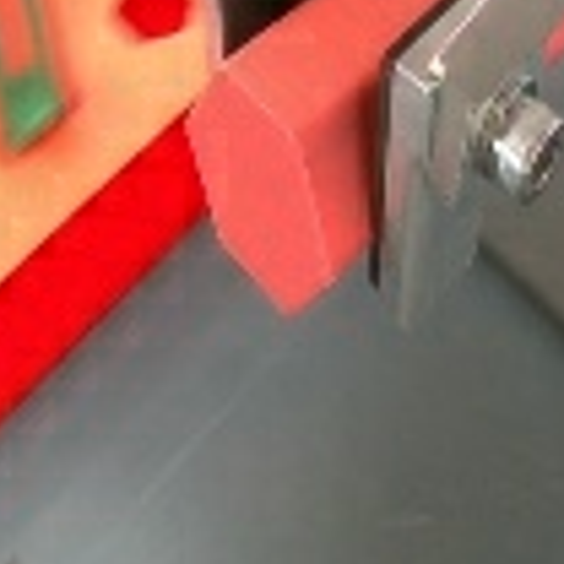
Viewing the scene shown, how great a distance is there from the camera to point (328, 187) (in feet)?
0.403

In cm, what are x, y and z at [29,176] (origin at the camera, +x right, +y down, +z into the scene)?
(-9.2, -2.9, 31.4)

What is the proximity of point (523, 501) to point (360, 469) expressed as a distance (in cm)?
6.0

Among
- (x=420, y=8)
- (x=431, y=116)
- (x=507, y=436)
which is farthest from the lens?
(x=507, y=436)

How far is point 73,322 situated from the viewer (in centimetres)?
33.1

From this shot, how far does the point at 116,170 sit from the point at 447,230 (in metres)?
0.206

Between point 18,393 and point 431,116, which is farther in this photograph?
point 18,393

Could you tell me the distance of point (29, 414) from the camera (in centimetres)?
32.3

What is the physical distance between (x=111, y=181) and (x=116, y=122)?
22 mm

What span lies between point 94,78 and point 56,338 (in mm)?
78

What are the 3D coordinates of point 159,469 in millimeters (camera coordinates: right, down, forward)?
(-45, 52, 313)

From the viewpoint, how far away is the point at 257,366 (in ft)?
1.094

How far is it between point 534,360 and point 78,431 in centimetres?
17.9

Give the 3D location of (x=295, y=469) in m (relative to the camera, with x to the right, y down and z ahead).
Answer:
(0.005, 0.052, 0.312)

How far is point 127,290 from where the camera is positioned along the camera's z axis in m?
0.350

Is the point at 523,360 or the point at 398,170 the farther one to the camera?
the point at 523,360

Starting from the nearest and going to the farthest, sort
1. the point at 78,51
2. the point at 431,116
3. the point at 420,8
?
the point at 431,116 → the point at 420,8 → the point at 78,51

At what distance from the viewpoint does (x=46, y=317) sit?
12.51 inches

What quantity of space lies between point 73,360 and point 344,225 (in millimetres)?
230

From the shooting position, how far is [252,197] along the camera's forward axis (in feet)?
0.435

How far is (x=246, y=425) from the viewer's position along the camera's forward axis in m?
0.321

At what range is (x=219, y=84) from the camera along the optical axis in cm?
12.6

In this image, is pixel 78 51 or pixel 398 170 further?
pixel 78 51
